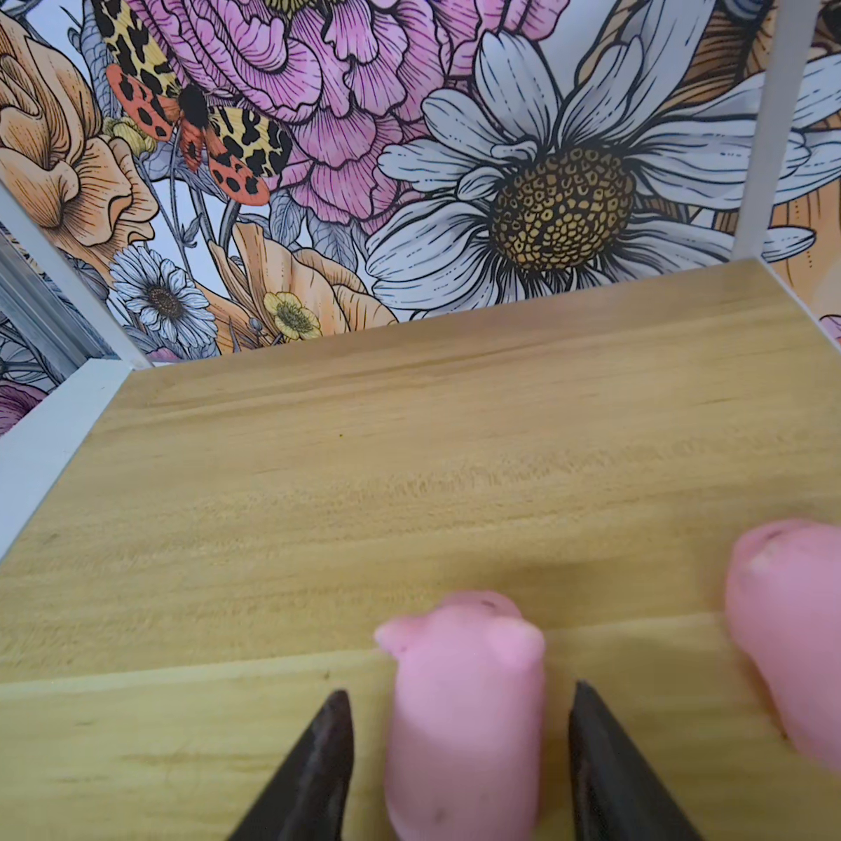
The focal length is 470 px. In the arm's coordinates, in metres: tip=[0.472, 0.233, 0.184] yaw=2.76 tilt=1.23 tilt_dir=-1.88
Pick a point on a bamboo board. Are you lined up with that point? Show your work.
Bamboo board: at (383, 473)
Where the gripper would land if lowered vertically: (467, 732)
Gap right in the image ~ -0.027 m
Gap up in the image ~ 0.073 m
Image right, in the arm's axes = (cos(yaw), sin(yaw)) = (cos(2.76), sin(2.76)) = (-0.928, 0.372)
Image up, in the arm's axes = (-sin(yaw), cos(yaw)) = (-0.372, -0.928)
Move = gap right * image right + gap up * image up = -0.027 * (-0.928, 0.372) + 0.073 * (-0.372, -0.928) = (-0.002, -0.078) m
Target = tip + move = (0.472, 0.233) + (-0.002, -0.078) = (0.470, 0.155) m
Length of the move = sqrt((-0.002)**2 + (-0.078)**2) = 0.078 m
Lined up (within 0.02 m)? 0.078 >= 0.02, so no
